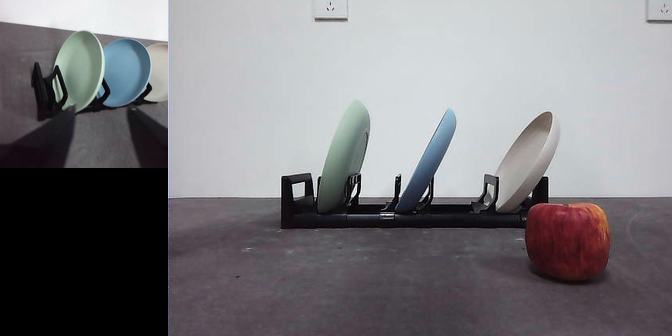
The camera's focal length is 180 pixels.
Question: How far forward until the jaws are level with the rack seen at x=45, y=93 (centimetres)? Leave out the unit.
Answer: 24.1

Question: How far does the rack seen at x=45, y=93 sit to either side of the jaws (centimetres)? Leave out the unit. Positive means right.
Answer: -12.4

